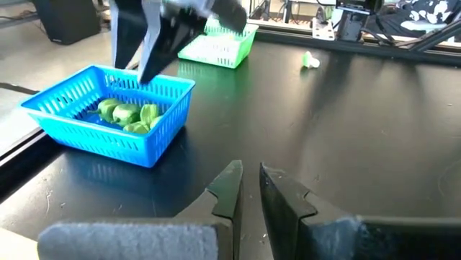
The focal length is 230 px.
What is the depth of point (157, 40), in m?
0.20
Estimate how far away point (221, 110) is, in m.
0.34
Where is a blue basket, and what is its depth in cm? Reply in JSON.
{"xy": [58, 107], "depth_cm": 27.0}
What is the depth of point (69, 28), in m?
2.87
